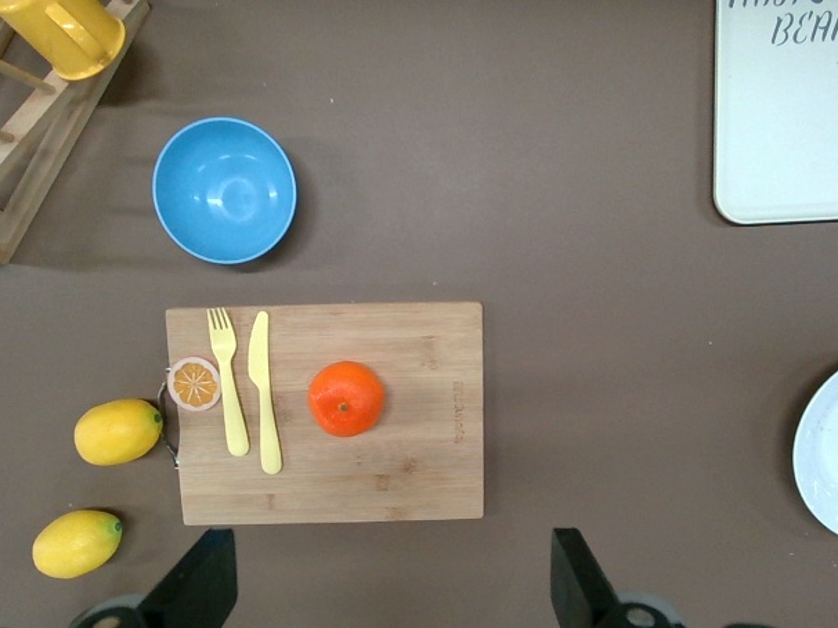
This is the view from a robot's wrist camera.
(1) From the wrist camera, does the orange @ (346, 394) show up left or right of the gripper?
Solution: left
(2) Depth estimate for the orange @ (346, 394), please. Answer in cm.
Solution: 51.5
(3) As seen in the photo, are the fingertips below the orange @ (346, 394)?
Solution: yes
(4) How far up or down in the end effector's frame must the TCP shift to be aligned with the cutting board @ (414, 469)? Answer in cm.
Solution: down: 11.6
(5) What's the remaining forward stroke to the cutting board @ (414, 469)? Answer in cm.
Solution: 40.6
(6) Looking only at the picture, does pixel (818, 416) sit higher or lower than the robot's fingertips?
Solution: higher
